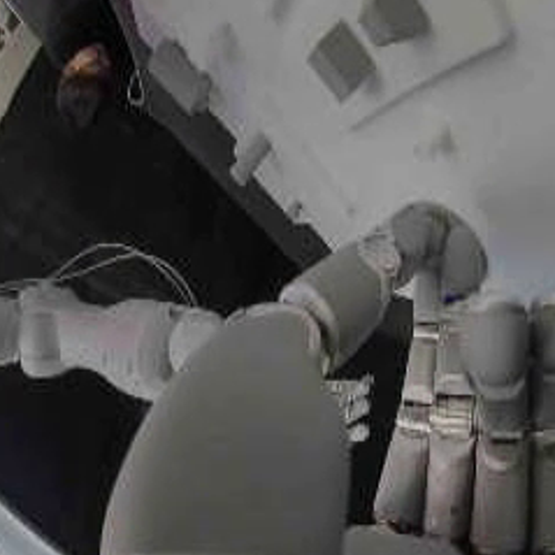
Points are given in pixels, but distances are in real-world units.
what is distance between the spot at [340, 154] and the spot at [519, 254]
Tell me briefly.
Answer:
About 5.0in apart.
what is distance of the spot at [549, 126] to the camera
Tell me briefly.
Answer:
3.1in from the camera.
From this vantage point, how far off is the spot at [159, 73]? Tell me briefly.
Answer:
Its depth is about 11.2in.
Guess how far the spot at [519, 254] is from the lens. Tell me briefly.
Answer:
5.2in from the camera.
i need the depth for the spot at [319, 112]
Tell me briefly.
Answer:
7.6in.
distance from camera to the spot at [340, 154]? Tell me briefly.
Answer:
8.3in.
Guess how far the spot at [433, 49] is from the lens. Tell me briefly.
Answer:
Around 3.7in.
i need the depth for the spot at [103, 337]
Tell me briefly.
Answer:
Depth: 17.0in.
